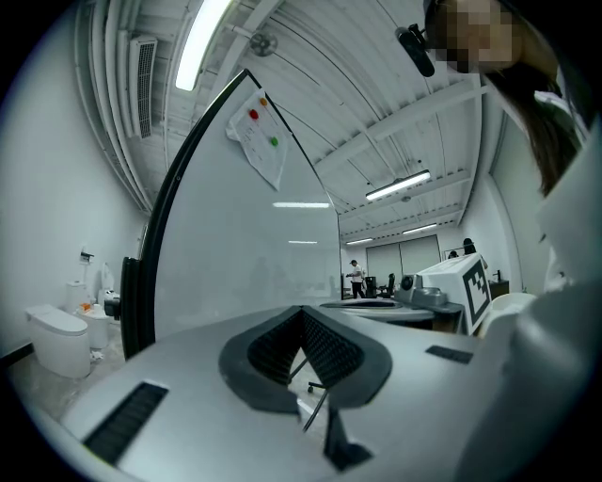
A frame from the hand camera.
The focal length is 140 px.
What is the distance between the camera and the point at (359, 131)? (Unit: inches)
About 64.7 in.
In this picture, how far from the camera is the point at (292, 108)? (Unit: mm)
It's 1375 mm away.
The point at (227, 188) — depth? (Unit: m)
Its depth is about 0.231 m.
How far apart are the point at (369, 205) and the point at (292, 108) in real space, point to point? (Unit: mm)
That's roughly 2880 mm.
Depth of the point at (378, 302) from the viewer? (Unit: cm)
It's roughly 14.4 cm from the lens.
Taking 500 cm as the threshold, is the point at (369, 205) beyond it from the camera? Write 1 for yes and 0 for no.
0
